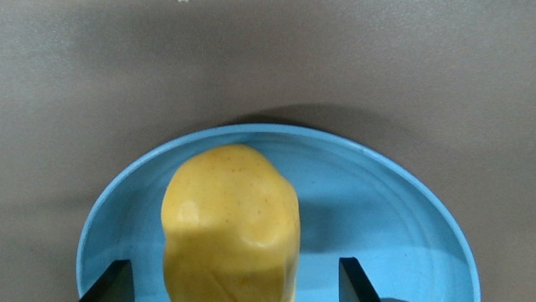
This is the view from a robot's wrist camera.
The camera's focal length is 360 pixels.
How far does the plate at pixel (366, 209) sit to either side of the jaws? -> 6.3 centimetres right.
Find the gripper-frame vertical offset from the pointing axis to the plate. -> 2.3 centimetres up.
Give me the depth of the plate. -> 17.3 centimetres.
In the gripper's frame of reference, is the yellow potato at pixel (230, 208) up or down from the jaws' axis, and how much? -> 3.6 centimetres up.
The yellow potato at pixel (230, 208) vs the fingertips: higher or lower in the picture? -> Higher.
